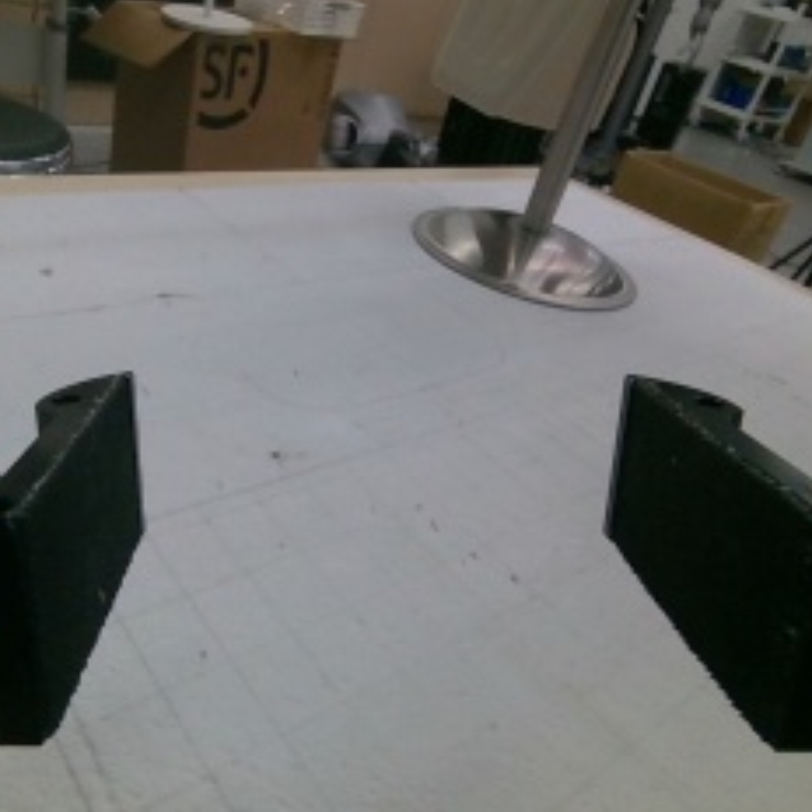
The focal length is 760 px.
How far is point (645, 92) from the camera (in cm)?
367.5
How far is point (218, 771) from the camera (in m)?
0.170
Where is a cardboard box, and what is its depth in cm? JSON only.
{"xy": [729, 211], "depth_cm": 196.9}
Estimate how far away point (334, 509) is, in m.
0.254
